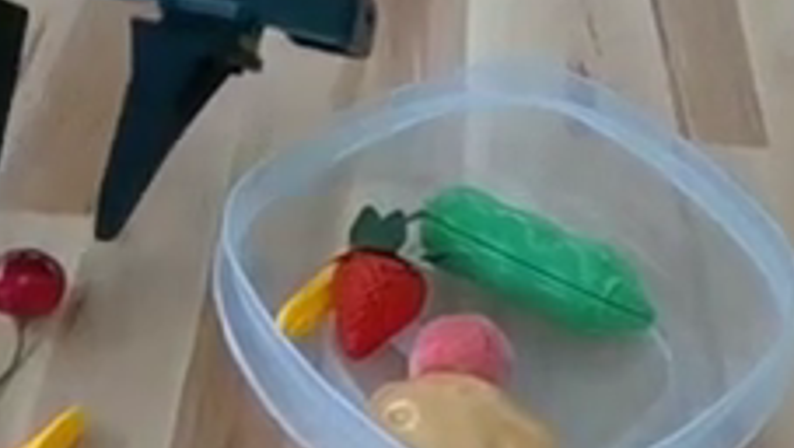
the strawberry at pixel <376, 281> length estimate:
1.9in.
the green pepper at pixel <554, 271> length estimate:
3.5in.
